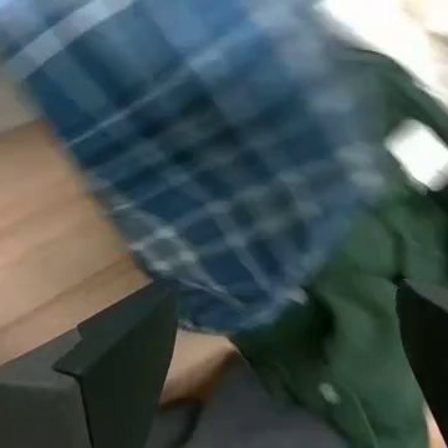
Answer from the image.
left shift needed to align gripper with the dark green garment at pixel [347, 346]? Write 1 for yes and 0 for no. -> 0
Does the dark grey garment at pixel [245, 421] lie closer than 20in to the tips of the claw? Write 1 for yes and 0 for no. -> 1
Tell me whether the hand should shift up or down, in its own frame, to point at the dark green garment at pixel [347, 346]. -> Down.
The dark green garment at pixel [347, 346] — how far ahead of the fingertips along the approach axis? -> ~14cm.
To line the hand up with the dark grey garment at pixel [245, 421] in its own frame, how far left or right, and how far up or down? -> Left: 2cm, down: 19cm.
